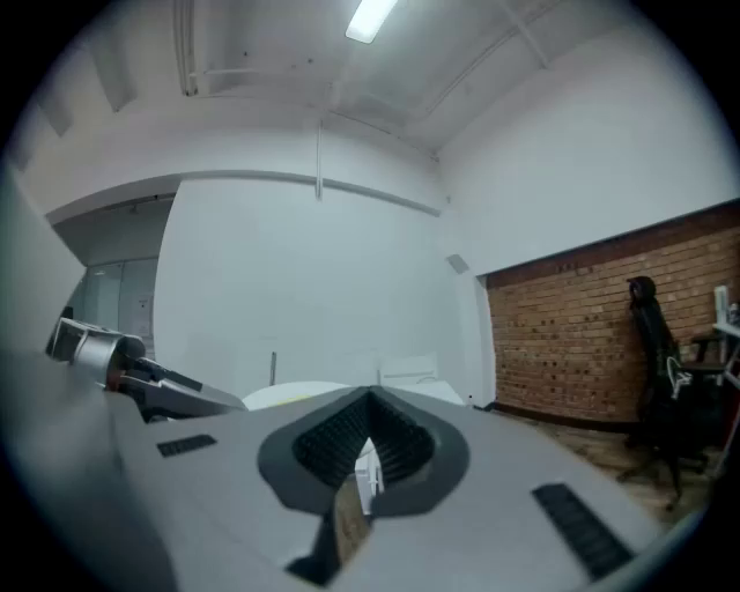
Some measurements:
Q: 70 centimeters: is point (490, 393) farther than that from the camera? Return a boolean.
A: True
Q: Let me know the depth of point (360, 297). (in centimetres)
A: About 117.7 centimeters
Q: Okay, point (411, 257) versus point (338, 378): which one's closer to the camera?
A: Point (338, 378)
Q: Point (221, 341) — depth? (in centimetres)
A: About 76.5 centimeters
Q: how far point (490, 393) from point (411, 257)
(in centimetres)
A: About 160.6 centimeters
Q: Looking at this photo, is point (228, 187) farther from the camera than point (401, 175)? Return a boolean.
A: False
